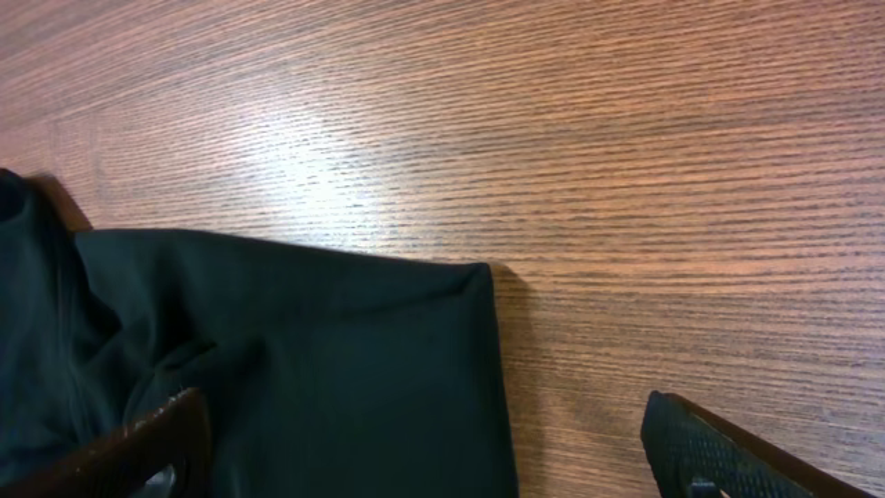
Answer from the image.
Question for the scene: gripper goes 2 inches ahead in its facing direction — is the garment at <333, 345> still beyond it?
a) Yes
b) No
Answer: a)
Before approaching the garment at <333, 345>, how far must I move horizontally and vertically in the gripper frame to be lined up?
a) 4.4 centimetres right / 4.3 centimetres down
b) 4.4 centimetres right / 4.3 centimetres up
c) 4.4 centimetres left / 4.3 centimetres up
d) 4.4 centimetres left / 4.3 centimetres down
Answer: d)
